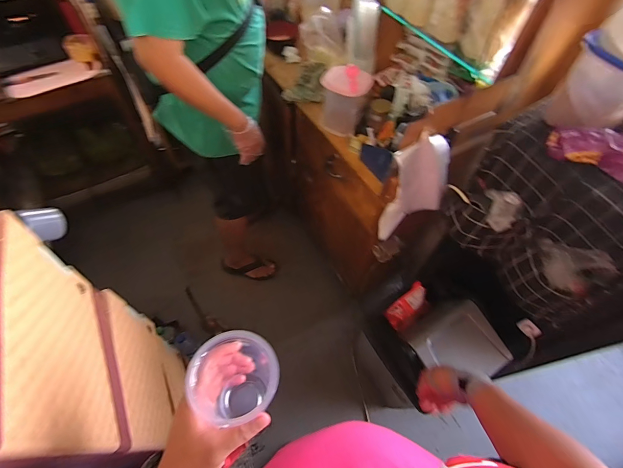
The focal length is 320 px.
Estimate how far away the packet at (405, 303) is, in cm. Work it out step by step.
Opposite edges: (389, 323), (425, 289)
Physical size ≈ 15.8 cm
Apparent size = √((425 - 389)² + (323 - 289)²) = 50 px
Depth = focal length · physical size / apparent size = 320 · 15.8 / 50 = 101.1 cm
